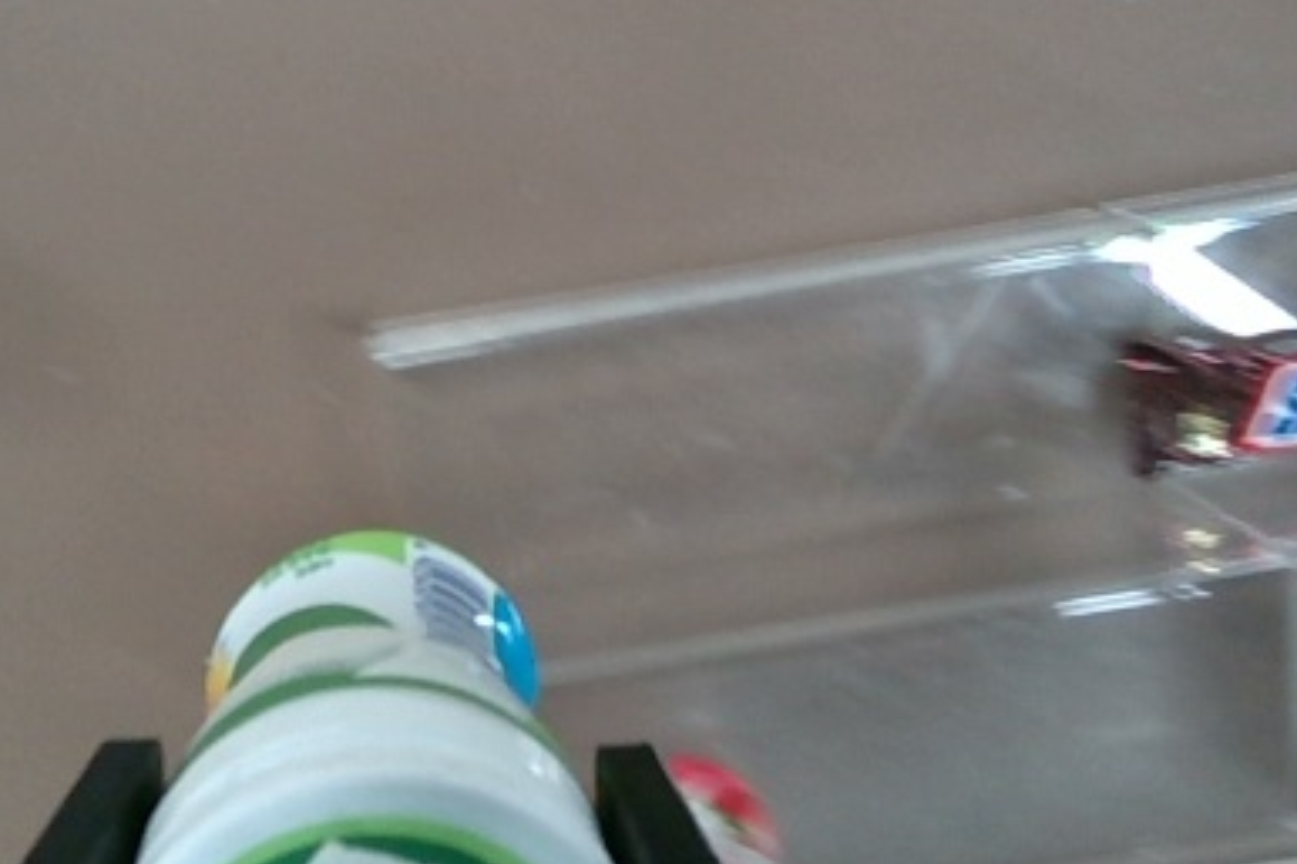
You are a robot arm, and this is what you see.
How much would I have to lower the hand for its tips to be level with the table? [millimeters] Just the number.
253
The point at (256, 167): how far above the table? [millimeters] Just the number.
0
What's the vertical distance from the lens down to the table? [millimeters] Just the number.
397
